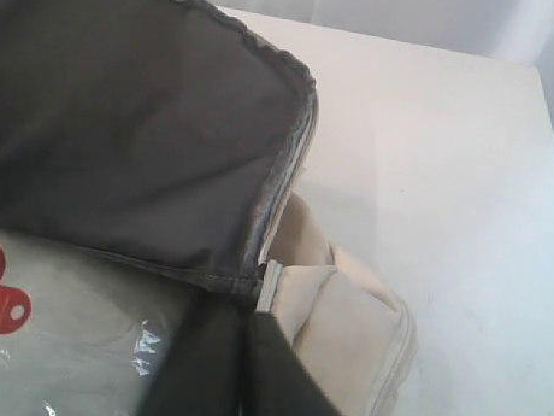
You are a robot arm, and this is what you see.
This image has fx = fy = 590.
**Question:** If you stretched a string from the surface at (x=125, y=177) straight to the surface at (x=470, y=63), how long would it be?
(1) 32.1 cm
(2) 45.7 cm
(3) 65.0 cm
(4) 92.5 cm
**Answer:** 2

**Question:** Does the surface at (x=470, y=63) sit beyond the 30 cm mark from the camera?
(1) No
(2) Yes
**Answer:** 2

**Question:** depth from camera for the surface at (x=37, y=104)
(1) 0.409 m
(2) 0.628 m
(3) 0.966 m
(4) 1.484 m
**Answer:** 1

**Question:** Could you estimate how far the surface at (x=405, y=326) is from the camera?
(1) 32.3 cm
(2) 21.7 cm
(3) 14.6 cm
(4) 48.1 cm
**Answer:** 1

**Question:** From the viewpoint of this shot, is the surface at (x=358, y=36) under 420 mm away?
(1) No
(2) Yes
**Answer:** 1

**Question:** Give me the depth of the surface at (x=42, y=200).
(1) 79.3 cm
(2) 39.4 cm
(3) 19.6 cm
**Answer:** 2

